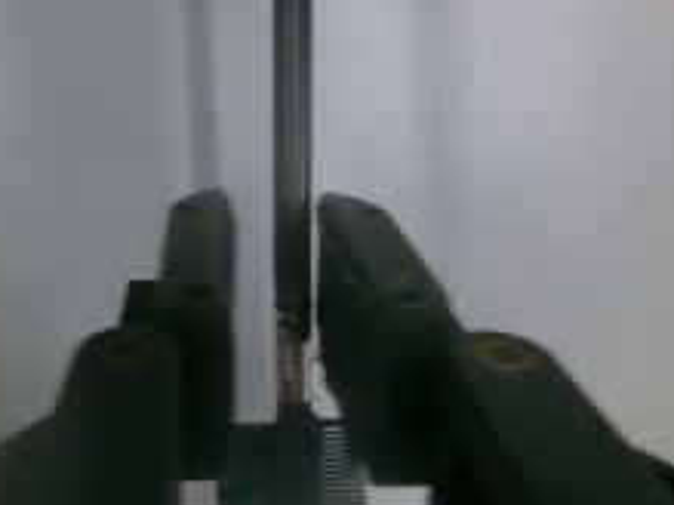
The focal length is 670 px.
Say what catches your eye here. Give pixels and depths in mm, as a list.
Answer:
- rod (293, 72): 95 mm

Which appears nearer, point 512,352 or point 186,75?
point 512,352

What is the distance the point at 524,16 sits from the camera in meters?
0.166

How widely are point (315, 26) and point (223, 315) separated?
0.103 meters

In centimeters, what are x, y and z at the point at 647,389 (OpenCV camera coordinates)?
(7.0, 3.1, 17.1)

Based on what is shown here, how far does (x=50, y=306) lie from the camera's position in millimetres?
151

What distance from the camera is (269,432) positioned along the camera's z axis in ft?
0.303

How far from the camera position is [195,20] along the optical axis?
15.5 centimetres

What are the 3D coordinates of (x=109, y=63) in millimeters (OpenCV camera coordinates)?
(-54, -46, 152)

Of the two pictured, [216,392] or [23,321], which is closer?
[216,392]

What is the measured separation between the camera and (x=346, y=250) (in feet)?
0.286

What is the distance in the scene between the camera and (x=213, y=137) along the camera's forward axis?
0.511 feet

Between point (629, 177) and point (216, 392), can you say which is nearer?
point (216, 392)

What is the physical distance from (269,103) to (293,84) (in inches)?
2.54

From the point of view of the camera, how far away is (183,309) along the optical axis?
0.074 metres

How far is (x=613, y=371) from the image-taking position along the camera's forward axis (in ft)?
0.556

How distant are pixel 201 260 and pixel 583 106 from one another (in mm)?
117
